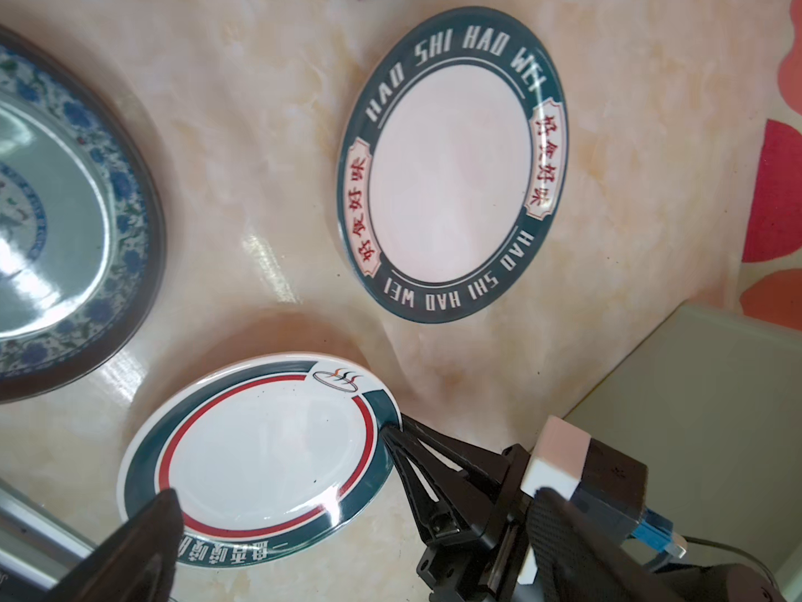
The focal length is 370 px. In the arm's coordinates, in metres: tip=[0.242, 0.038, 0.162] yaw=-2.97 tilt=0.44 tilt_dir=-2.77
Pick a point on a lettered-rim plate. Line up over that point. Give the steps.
Lettered-rim plate: at (463, 35)
Spot straight below the gripper: (247, 293)
Gap right in the image ≈ 0.130 m
Gap up in the image ≈ 0.131 m
Image right, in the arm's axes = (cos(yaw), sin(yaw)) = (cos(-2.97), sin(-2.97)) = (-0.985, -0.171)
Image up, in the arm's axes = (-sin(yaw), cos(yaw)) = (0.171, -0.985)
Move = gap right × image right + gap up × image up = 0.130 × (-0.985, -0.171) + 0.131 × (0.171, -0.985) = (-0.106, -0.151) m
Goal = tip + move = (0.242, 0.038) + (-0.106, -0.151) = (0.136, -0.113) m
Length of the move = √((-0.106)² + (-0.151)²) = 0.184 m
Lined up before the move (within 0.02 m)? 0.184 ≥ 0.02, so no
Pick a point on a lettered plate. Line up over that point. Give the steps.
Lettered plate: at (456, 139)
Spot straight below the gripper: (247, 293)
Gap right in the image ≈ 0.140 m
Gap up in the image ≈ 0.079 m
Image right, in the arm's axes = (cos(yaw), sin(yaw)) = (cos(-2.97), sin(-2.97)) = (-0.985, -0.171)
Image up, in the arm's axes = (-sin(yaw), cos(yaw)) = (0.171, -0.985)
Move = gap right × image right + gap up × image up = 0.140 × (-0.985, -0.171) + 0.079 × (0.171, -0.985) = (-0.124, -0.102) m
Goal = tip + move = (0.242, 0.038) + (-0.124, -0.102) = (0.118, -0.064) m
Length of the move = √((-0.124)² + (-0.102)²) = 0.161 m
Lined up before the move (within 0.02 m)? 0.161 ≥ 0.02, so no
